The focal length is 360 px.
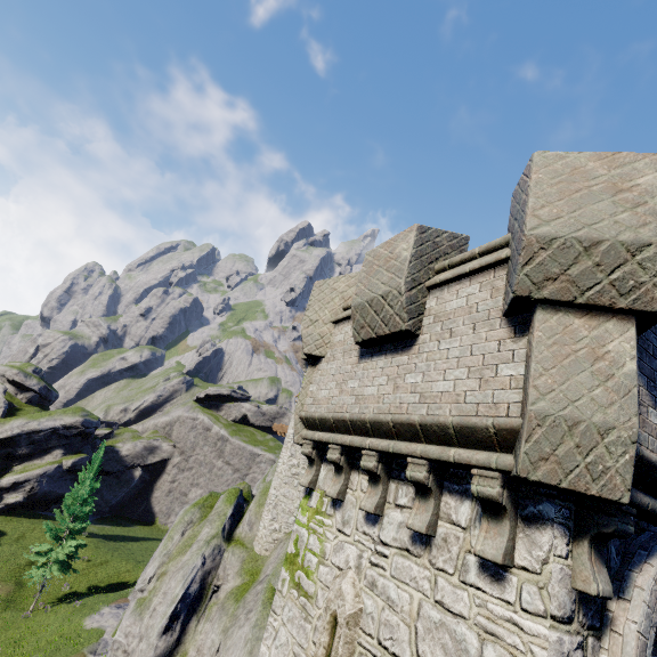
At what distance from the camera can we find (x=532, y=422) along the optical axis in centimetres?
341

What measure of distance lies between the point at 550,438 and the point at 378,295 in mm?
3246

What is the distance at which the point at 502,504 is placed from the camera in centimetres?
364

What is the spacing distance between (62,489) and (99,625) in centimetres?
2897

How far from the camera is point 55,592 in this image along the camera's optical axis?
109 feet

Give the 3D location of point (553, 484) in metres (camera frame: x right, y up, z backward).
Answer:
(2.04, -1.42, -3.29)

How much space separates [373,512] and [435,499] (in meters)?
1.08

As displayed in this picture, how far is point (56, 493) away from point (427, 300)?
5844 centimetres

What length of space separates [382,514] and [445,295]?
3305mm

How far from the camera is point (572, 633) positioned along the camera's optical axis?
3232 millimetres

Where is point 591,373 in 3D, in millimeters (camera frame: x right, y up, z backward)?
(2480, -429, -3442)

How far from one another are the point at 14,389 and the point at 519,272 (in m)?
66.9

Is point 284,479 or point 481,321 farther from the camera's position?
point 284,479

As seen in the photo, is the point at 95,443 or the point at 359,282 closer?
the point at 359,282

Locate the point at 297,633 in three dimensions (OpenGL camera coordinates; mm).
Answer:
(-498, -4848, -5681)

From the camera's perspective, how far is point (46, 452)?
45.9 m

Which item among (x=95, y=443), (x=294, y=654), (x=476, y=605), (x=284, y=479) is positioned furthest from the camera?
(x=95, y=443)

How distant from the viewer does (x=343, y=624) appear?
4.82 m

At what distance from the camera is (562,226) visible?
376 cm

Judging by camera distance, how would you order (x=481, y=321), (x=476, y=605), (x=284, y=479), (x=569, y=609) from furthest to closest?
(x=284, y=479) → (x=481, y=321) → (x=476, y=605) → (x=569, y=609)

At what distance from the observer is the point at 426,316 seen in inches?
217

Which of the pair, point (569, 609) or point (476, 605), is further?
point (476, 605)

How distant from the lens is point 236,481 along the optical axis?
5453 centimetres
